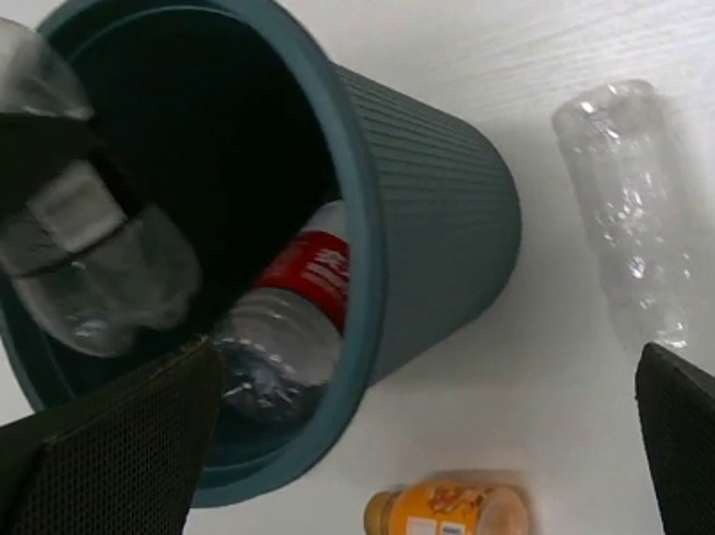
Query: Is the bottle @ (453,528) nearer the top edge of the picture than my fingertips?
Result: No.
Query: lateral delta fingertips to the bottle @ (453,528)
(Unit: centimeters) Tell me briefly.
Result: Should be 0.4 centimetres right.
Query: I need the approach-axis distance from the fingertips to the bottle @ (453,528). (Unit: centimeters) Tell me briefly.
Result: That'd be 7.7 centimetres.
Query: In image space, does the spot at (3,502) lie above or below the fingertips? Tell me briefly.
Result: In the image, the spot at (3,502) is below the fingertips.
